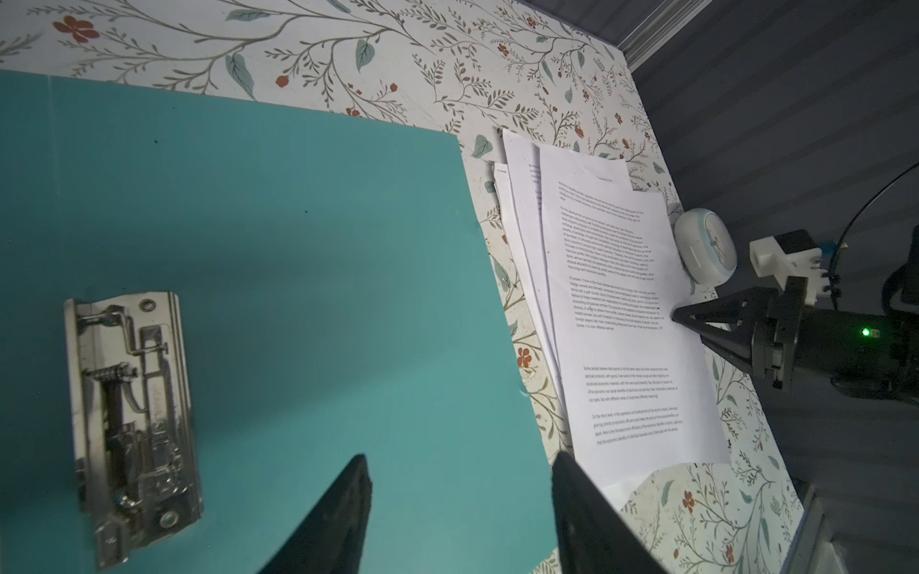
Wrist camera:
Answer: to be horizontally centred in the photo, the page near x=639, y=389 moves left.
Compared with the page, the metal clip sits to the left in the photo.
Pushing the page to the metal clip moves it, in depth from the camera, closer
